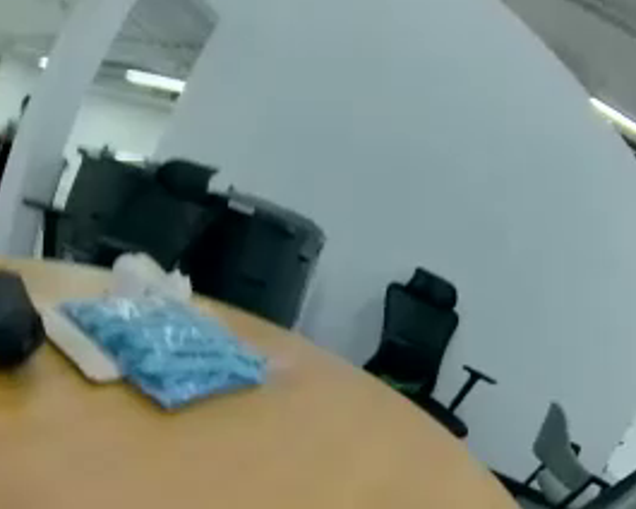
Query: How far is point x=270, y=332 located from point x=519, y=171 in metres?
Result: 2.03m.
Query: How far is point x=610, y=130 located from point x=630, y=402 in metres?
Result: 1.93m.
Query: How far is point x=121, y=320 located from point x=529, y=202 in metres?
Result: 2.31m.
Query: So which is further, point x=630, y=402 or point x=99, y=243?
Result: Point x=630, y=402.
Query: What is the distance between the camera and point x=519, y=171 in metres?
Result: 2.12m.
